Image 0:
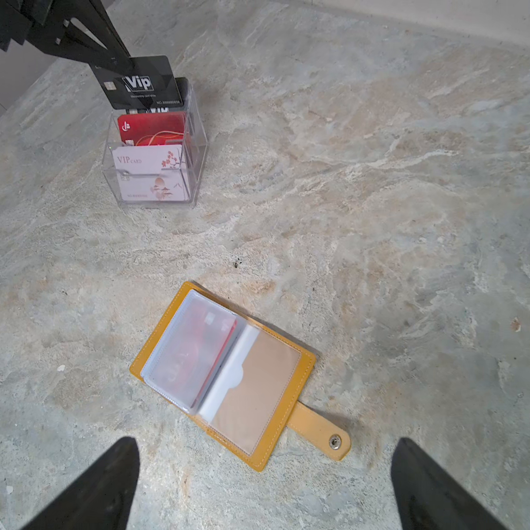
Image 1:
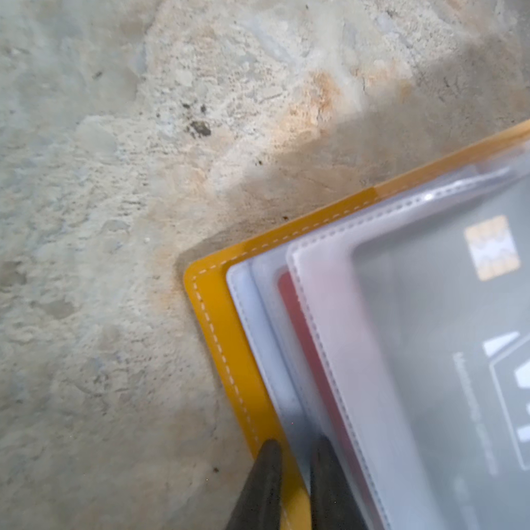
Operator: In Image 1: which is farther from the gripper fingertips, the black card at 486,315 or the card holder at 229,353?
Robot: The black card.
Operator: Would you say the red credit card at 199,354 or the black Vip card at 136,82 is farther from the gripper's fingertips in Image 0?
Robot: The black Vip card.
